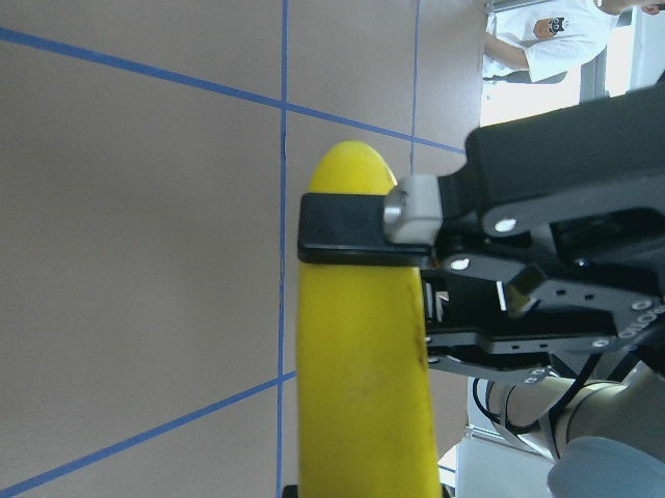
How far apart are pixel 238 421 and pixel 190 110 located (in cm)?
40.7

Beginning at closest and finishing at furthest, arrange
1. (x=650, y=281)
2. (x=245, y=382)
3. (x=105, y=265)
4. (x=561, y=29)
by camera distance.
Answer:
(x=650, y=281) < (x=105, y=265) < (x=245, y=382) < (x=561, y=29)

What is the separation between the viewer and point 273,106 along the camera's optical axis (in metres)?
0.661

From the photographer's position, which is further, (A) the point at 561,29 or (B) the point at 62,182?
(A) the point at 561,29

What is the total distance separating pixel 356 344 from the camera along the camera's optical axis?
138mm

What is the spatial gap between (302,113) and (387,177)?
0.568 m

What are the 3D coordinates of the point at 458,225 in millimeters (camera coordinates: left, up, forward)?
(-33, 7, 127)

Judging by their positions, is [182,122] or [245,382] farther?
[245,382]

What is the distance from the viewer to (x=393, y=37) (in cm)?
90.7

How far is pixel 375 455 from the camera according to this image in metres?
0.129

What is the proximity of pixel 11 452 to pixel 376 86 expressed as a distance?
29.49 inches

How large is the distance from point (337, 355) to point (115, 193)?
0.422 meters

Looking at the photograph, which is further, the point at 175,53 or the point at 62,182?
the point at 175,53

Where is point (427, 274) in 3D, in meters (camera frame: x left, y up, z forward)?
(-0.037, -0.009, 0.186)

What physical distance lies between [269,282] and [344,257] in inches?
21.71

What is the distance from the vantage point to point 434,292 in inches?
7.20

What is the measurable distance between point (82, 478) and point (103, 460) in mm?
24

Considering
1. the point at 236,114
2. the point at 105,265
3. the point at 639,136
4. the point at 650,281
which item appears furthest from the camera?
the point at 236,114

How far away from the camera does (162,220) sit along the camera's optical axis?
1.751 feet

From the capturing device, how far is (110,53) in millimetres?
472

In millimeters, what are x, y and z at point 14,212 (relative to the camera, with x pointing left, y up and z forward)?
(274, 33, 413)

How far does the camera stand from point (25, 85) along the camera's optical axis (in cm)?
41.3

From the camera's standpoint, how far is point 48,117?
430mm
